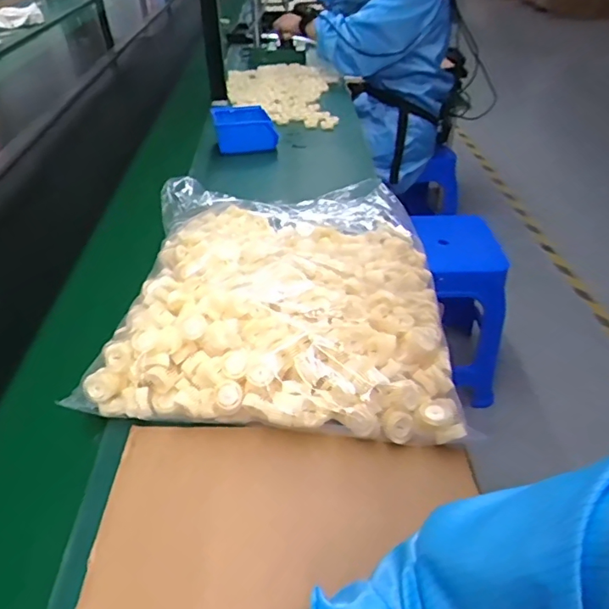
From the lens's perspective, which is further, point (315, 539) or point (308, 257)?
point (308, 257)

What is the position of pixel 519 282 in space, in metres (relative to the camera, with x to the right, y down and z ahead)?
(0.556, -0.056, 1.316)

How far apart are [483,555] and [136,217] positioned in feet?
3.181

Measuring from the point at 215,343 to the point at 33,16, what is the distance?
244.1cm

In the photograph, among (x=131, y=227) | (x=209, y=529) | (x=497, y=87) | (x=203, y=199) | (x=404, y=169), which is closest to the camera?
(x=209, y=529)

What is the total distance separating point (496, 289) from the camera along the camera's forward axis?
136.5cm

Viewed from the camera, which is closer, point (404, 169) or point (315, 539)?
point (315, 539)

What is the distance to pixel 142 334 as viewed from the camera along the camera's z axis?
21.96 inches

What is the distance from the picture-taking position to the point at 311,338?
544 millimetres

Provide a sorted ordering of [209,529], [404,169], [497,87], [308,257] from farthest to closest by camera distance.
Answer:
1. [404,169]
2. [497,87]
3. [308,257]
4. [209,529]

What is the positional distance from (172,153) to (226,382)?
826 mm

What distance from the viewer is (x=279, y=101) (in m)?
1.392

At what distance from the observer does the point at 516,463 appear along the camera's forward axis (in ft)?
5.704

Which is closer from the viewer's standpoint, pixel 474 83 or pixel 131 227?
pixel 131 227

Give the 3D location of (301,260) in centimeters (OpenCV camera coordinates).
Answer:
(-0.4, -5.5, 64.3)

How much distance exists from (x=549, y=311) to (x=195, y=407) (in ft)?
3.806

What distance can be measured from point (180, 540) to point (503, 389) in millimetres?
1365

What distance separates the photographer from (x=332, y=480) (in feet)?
1.675

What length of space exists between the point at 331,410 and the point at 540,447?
4.772 ft

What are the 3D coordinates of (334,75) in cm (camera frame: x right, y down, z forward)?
(9.1, -68.9, 153.5)

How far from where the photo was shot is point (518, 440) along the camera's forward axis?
170.3 centimetres

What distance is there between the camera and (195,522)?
479mm

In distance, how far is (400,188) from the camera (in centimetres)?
179.9
